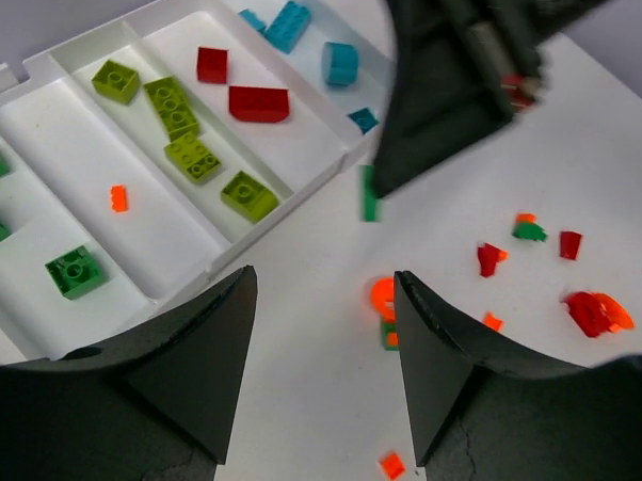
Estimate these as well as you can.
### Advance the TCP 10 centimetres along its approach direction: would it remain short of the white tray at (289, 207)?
Yes

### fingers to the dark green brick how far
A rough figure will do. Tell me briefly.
Something like 30 centimetres.

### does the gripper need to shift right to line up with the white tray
No

